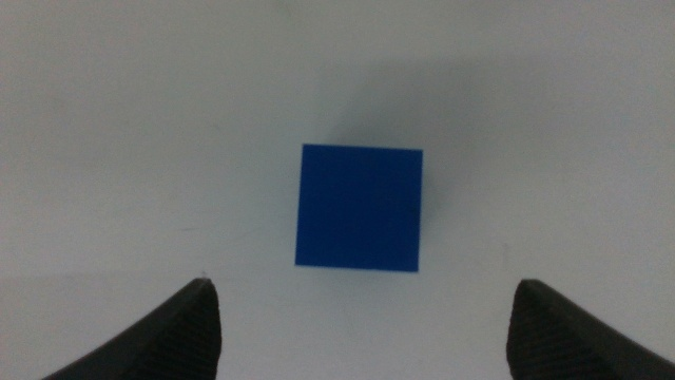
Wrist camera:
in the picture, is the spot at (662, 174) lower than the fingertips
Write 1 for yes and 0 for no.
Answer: 0
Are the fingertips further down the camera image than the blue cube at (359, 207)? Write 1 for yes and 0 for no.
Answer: 1
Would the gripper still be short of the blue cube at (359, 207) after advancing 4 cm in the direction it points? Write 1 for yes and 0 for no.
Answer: 1
